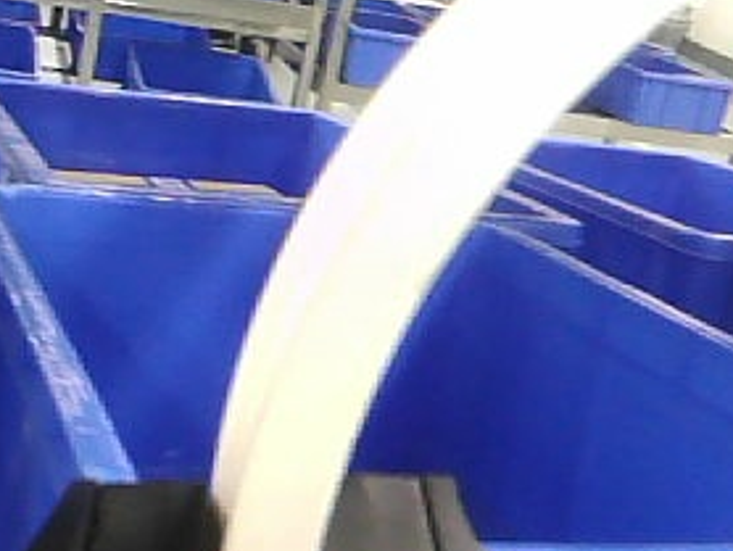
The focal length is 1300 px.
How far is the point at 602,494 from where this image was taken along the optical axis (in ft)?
2.134

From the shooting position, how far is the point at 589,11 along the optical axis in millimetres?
100

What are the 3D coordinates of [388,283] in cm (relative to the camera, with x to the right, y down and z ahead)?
(0.2, 0.1, 10.5)

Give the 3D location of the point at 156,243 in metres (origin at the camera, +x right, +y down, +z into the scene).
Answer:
(-0.114, -0.017, 0.704)

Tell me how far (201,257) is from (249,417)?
614mm

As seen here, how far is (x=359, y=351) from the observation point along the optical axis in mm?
107

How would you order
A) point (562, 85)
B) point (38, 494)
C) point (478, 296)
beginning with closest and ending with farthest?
point (562, 85) < point (38, 494) < point (478, 296)

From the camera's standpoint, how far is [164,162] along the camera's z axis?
113.5cm

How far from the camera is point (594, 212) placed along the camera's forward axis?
3.160ft

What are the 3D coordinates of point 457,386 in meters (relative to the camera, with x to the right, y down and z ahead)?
(0.052, 0.065, 0.776)

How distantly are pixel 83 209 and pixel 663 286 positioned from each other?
1.354 feet

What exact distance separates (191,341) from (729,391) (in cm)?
29.0

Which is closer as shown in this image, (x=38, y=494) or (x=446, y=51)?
(x=446, y=51)

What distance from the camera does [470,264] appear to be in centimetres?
77.1

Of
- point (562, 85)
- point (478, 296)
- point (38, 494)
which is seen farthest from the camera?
point (478, 296)

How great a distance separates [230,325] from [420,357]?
0.121 meters

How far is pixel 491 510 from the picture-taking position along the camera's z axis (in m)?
0.743

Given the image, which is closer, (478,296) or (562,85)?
(562,85)

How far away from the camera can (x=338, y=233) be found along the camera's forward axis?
0.105 metres

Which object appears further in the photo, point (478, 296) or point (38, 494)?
point (478, 296)

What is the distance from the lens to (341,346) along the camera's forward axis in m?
0.106

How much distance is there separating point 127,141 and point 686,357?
643mm

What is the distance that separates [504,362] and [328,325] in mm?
634
